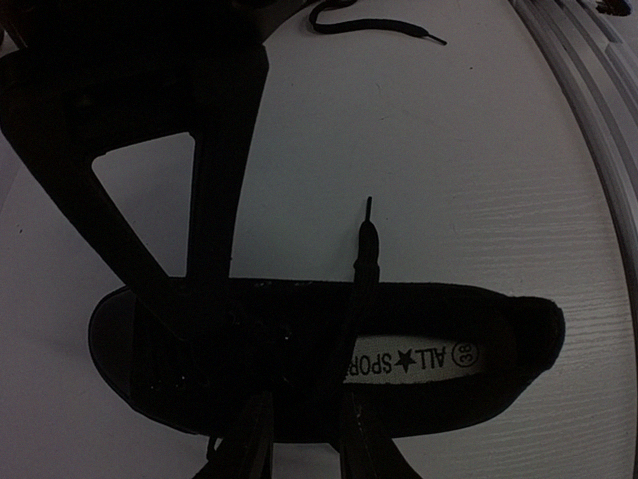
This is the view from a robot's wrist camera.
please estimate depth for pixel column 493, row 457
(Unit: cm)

around 12.7 cm

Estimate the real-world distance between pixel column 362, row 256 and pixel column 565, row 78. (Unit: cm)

around 21.8 cm

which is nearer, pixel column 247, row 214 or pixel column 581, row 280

pixel column 581, row 280

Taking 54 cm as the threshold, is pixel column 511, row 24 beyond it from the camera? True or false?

false

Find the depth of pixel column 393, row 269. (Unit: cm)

around 18.4 cm

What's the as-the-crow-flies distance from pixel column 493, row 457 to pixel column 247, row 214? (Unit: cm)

around 20.9 cm

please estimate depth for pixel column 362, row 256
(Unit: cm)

around 18.9 cm

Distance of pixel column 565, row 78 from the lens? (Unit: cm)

around 19.5 cm

